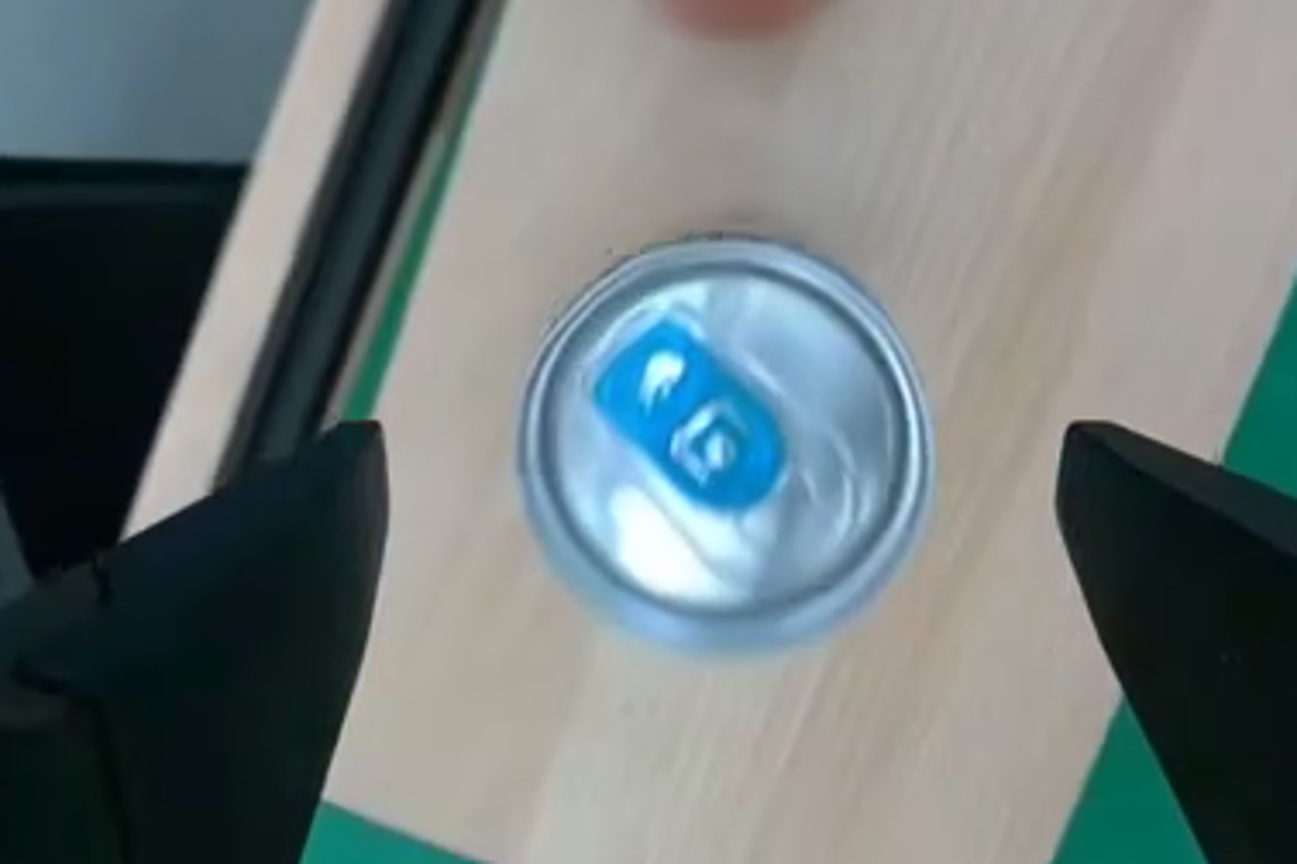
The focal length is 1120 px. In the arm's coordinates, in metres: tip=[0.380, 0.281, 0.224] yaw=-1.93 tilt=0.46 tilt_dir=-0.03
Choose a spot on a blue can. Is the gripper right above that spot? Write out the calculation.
Blue can: pixel (724, 442)
Where the gripper would land: (748, 447)
Error right in the picture ≈ -0.004 m
Error up in the picture ≈ 0.001 m
Picture right, in the arm's axes = (cos(yaw), sin(yaw)) = (cos(-1.93), sin(-1.93)) = (-0.352, -0.936)
Picture up, in the arm's axes = (-sin(yaw), cos(yaw)) = (0.936, -0.352)
Move = error right × picture right + error up × picture up = -0.004 × (-0.352, -0.936) + 0.001 × (0.936, -0.352) = (0.002, 0.003) m
Goal = tip + move = (0.380, 0.281) + (0.002, 0.003) = (0.382, 0.284) m
Length of the move = √(0.002² + 0.003²) = 0.004 m
Lined up (within 0.02 m)? 0.004 < 0.02, so yes
